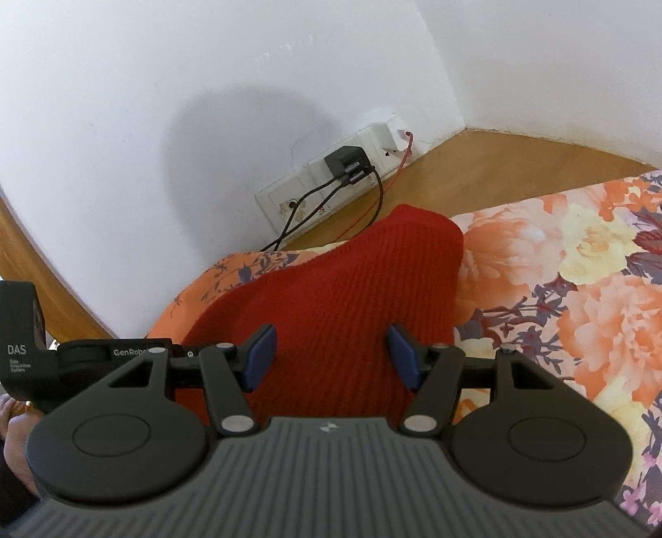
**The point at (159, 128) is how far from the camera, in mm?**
Relative to the camera, the point at (159, 128) sits at a depth of 345 millimeters.

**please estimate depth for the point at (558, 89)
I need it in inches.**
The point at (558, 89) appears at a camera distance of 11.8 inches.

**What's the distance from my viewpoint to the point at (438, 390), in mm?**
From where the picture was taken, the point at (438, 390) is about 69 millimeters away.

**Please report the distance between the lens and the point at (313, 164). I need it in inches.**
Along the camera's viewing axis, the point at (313, 164) is 17.5 inches out.

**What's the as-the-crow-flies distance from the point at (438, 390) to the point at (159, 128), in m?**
The actual distance between the point at (438, 390) and the point at (159, 128) is close to 0.431 meters.

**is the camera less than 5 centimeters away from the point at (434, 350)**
No.

